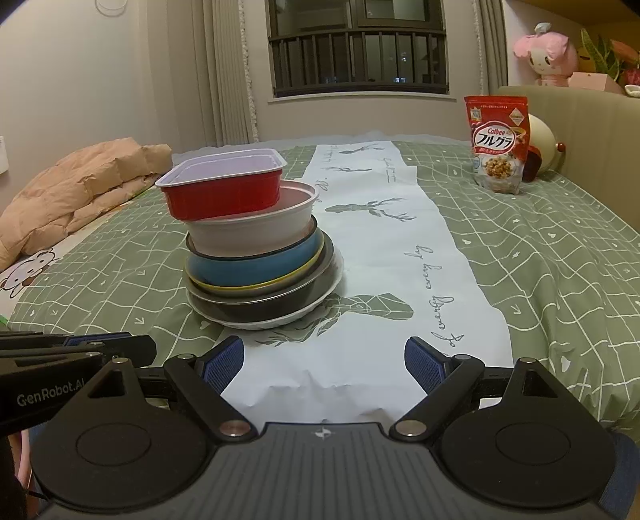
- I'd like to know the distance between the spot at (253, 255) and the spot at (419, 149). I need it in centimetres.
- 93.2 cm
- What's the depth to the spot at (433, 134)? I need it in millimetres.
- 2035 mm
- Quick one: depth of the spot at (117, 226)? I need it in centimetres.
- 60.9 cm
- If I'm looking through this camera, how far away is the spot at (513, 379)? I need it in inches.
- 2.7 in
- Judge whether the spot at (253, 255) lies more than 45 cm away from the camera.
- no
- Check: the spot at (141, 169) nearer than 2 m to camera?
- yes
